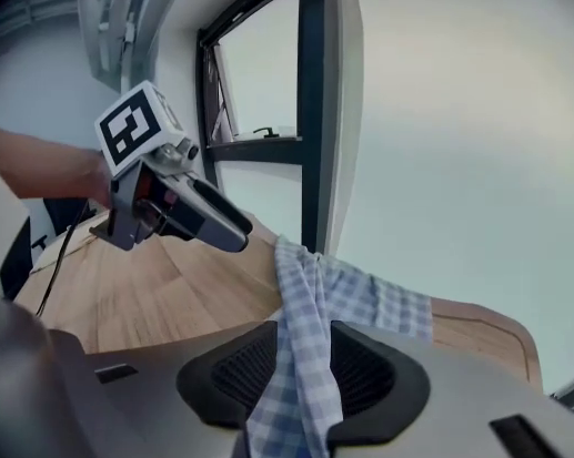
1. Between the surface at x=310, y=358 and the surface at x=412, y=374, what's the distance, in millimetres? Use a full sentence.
Taking depth into account, the surface at x=310, y=358 and the surface at x=412, y=374 are 90 mm apart.
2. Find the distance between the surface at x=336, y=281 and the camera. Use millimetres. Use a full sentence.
Looking through the camera, the surface at x=336, y=281 is about 211 mm away.
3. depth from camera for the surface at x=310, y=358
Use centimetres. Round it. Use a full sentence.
From the lens, the surface at x=310, y=358 is about 11 cm away.
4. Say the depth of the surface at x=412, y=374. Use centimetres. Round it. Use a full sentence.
Relative to the camera, the surface at x=412, y=374 sits at a depth of 4 cm.
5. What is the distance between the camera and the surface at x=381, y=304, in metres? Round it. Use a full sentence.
Seen from the camera, the surface at x=381, y=304 lies at a depth of 0.17 m.
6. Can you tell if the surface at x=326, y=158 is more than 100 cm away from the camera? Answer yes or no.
no
